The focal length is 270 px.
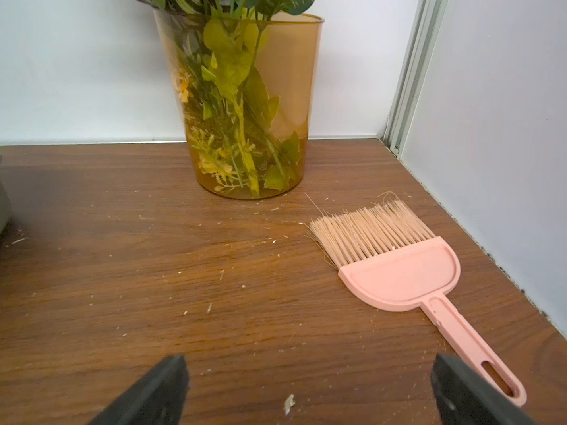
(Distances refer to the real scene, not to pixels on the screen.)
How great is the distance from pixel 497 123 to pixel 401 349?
27.4cm

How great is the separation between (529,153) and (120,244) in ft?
1.385

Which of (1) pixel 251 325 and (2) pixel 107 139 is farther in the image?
(2) pixel 107 139

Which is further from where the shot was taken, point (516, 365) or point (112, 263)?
point (112, 263)

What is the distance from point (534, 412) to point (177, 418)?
8.52 inches

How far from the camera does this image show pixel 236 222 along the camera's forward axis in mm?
298

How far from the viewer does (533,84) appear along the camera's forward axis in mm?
263

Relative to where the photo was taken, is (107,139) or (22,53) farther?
(107,139)

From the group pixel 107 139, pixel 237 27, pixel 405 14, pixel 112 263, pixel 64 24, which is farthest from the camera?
pixel 107 139

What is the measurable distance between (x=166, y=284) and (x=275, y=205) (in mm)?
145

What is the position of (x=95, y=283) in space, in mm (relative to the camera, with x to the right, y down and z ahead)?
(-157, 56, 230)

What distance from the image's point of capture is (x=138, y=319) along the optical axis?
0.674 feet

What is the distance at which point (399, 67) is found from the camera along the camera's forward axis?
0.435 m

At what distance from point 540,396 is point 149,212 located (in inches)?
14.51

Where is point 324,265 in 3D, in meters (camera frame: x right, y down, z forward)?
(0.040, 0.047, 0.253)

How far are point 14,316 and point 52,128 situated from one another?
0.343m

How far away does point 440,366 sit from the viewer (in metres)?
0.086

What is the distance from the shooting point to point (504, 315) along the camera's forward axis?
216mm

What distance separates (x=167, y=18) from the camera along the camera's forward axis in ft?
0.753

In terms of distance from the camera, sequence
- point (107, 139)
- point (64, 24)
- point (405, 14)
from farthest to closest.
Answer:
point (107, 139), point (405, 14), point (64, 24)

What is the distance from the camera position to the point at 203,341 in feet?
0.637

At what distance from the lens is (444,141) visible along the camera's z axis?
1.238 ft

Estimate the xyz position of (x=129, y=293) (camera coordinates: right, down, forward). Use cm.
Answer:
(-12.6, 6.2, 22.4)
